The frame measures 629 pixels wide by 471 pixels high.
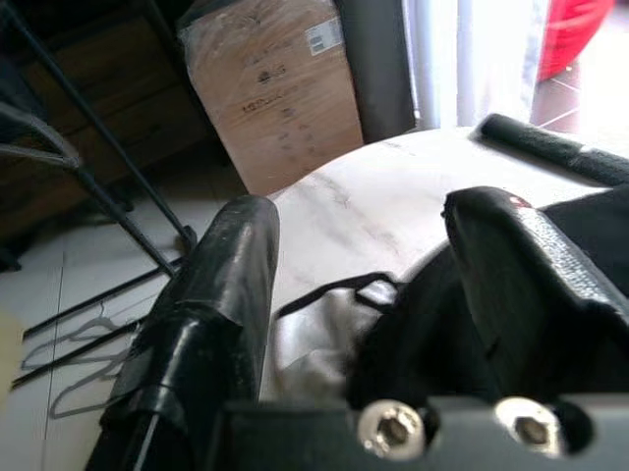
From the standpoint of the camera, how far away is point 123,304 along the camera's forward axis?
41.28 inches

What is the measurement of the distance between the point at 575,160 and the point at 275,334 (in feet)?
1.26

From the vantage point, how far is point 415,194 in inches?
18.63

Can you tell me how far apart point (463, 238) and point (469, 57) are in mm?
833

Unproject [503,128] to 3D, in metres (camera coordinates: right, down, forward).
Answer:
(0.242, -0.131, 0.497)

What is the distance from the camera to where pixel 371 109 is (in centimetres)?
109.5

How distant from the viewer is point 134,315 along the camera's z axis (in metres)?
1.01

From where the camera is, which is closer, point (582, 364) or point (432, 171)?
point (582, 364)

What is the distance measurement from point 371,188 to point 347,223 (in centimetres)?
6.1

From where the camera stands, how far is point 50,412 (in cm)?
89.8

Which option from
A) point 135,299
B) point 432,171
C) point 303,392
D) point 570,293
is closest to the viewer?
point 570,293

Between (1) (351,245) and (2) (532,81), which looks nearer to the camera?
(1) (351,245)

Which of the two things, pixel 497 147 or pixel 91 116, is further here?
pixel 91 116

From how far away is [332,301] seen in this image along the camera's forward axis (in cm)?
40.0

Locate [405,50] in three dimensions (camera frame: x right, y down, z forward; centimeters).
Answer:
(23.6, -46.1, 100.1)

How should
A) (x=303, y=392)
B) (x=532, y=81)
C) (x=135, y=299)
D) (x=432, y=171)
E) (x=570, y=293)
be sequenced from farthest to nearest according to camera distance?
(x=135, y=299) → (x=532, y=81) → (x=432, y=171) → (x=303, y=392) → (x=570, y=293)

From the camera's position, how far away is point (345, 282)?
1.352 feet

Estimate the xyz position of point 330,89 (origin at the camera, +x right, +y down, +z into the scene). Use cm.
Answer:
(4.5, -36.6, 101.8)

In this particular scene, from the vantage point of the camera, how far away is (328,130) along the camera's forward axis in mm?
1098

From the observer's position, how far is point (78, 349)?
38.34 inches

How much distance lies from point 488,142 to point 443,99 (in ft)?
1.70

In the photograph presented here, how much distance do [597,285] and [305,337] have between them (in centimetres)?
34.8

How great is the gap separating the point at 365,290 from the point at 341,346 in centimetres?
5.8
